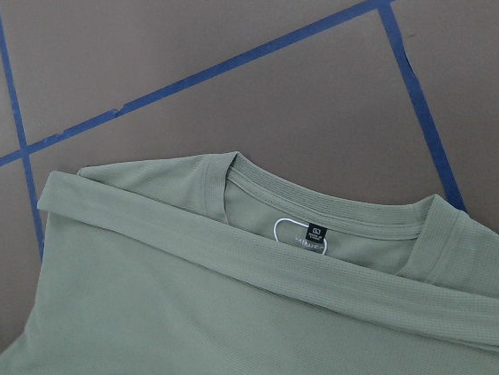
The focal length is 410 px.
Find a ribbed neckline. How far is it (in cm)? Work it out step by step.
Position in the image: (429, 219)
Endpoints: (205, 188), (452, 242)
Size in the image = √((452 - 205)² + (242 - 188)²) = 253 px
Real size ≈ 20.3 cm
Depth = focal length · real size / size in the image = 410 · 20.3 / 253 = 32.9 cm
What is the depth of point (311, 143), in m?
0.35
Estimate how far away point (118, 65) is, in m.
0.42
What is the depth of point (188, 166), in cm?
38.3
